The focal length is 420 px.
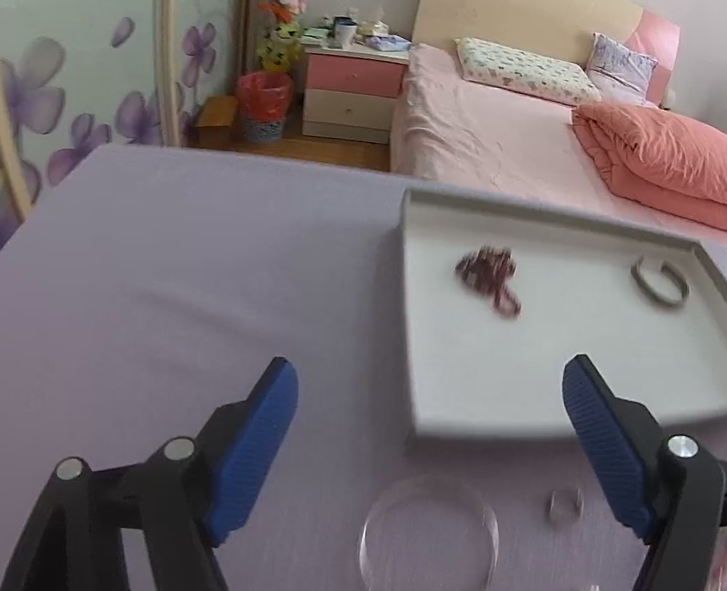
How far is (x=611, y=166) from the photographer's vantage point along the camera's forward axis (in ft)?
3.640

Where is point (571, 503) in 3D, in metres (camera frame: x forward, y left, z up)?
(0.196, -0.111, -0.121)

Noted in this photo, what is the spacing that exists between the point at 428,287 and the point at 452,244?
2.19 inches

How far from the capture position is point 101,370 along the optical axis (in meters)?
0.226

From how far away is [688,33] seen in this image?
1.530m

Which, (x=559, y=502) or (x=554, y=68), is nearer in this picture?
(x=559, y=502)

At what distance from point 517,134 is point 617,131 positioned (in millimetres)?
337

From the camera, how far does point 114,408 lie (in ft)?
0.693

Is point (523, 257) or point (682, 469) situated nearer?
point (682, 469)

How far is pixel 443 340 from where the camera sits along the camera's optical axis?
271 millimetres

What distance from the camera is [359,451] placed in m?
0.216

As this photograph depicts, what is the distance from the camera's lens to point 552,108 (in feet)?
4.835

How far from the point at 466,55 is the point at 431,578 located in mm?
1857

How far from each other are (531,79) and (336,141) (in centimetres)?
93.4

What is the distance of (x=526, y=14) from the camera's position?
1.620m

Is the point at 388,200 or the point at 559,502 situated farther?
the point at 388,200

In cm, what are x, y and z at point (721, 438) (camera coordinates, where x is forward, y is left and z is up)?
(21.9, -26.1, -11.9)

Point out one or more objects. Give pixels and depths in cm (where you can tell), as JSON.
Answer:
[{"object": "pink bed", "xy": [502, 138], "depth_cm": 119.9}, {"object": "white tray", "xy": [434, 358], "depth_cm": 26.1}, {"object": "lilac tablecloth", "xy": [159, 290], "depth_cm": 27.5}, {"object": "dark red bead string", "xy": [489, 276]}, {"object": "silver cuff bangle", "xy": [658, 283]}, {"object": "clear bangle", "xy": [428, 547]}]
